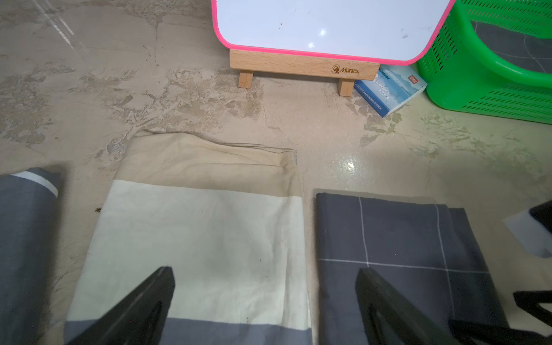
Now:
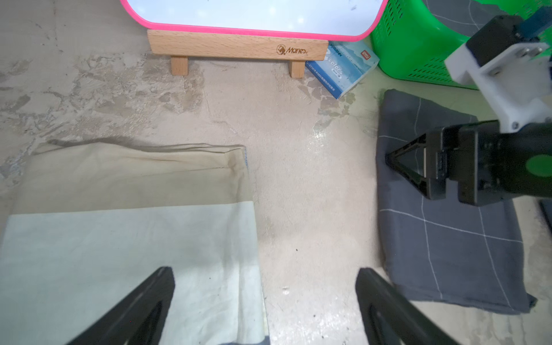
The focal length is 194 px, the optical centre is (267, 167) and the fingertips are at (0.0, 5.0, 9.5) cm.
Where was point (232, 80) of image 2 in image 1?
[286, 94]
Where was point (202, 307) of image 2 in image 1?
[251, 285]
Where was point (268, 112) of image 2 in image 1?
[317, 123]
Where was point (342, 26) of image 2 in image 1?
[393, 51]
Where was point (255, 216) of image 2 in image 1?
[303, 211]
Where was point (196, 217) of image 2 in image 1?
[252, 204]
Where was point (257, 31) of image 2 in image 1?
[316, 53]
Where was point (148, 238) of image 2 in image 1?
[211, 216]
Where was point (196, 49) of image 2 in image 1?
[264, 65]
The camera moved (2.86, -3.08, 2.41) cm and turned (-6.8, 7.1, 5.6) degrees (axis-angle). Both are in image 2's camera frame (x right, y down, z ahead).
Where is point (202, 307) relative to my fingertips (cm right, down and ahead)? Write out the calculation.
Match in image 1: (251, 285)
Lens distortion: small
Corrected for the turn = (251, 285) rotated by (6.8, -7.1, -5.6) degrees = (238, 259)
Disparity in y = 259 - 307 = -48 px
Pixels from centre = 259 - 167 = 92 px
Depth = (focal length * move down - pixels from centre * move ahead) / disparity = (194 * (-3.08) - 92 * 2.41) / (-48) = (-597.52 - 221.72) / (-48) = -819.24 / (-48) = 17.1 cm
Right of the camera ~ -5.7 cm
Down from the camera ~ 11.6 cm
From the fingertips = (right, down, depth) - fingertips = (-5.7, 11.6, 17.1) - (0.0, 5.0, 9.5) = (-5.7, 6.6, 7.6) cm
If I closed now, would that point be between the fingertips? no
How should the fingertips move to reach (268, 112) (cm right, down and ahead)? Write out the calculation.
Match in image 1: (317, 123)
Lens distortion: small
Corrected for the turn = (317, 123) rotated by (6.8, -7.1, -5.6) degrees = (288, 96)
Disparity in x = 288 - 268 = 20 px
Pixels from centre = 288 - 267 = 21 px
Depth = (focal length * move right - pixels from centre * move ahead) / disparity = (194 * 2.86 - 21 * 2.41) / 20 = (554.84 - 50.61) / 20 = 504.23 / 20 = 25.2 cm
Right of the camera ~ 0.1 cm
Down from the camera ~ -6.7 cm
From the fingertips = (right, down, depth) - fingertips = (0.1, -6.7, 25.2) - (0.0, 5.0, 9.5) = (0.1, -11.7, 15.7) cm
If I closed now, would that point be between the fingertips? no
